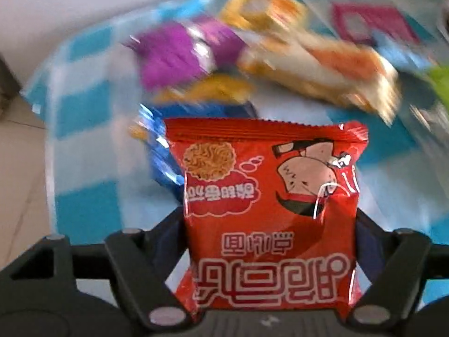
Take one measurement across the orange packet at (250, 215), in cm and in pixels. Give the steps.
Actual size: about 6.5 cm
Endpoints: (184, 214), (355, 218)
Size in the image = sqrt((355 - 184)^2 + (218 - 214)^2) = 171 px
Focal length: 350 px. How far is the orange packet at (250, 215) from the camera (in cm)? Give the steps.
Depth = focal length * actual size / size in the image = 350 * 6.5 / 171 = 13.3 cm
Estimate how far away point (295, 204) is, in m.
0.128
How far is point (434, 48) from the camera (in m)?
0.332
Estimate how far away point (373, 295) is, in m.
0.065
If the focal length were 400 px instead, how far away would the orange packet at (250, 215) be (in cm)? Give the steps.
Depth = focal length * actual size / size in the image = 400 * 6.5 / 171 = 15.2 cm
